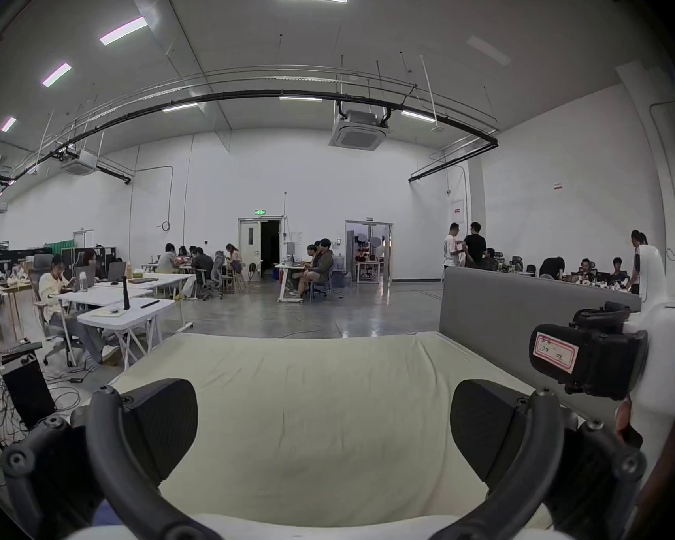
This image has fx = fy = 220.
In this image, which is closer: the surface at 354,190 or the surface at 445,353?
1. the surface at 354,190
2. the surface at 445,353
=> 2. the surface at 445,353
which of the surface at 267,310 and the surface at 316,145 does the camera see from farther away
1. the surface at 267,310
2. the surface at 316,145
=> 2. the surface at 316,145
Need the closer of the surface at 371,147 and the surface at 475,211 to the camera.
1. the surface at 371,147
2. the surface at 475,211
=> 1. the surface at 371,147
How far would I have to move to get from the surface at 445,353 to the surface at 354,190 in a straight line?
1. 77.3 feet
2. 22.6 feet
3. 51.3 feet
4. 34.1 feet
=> 2. 22.6 feet
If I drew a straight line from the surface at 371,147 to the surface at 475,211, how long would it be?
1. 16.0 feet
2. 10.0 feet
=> 1. 16.0 feet
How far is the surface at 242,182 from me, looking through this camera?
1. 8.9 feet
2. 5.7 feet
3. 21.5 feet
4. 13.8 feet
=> 3. 21.5 feet
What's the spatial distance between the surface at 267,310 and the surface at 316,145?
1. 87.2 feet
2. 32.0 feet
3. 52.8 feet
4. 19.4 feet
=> 4. 19.4 feet
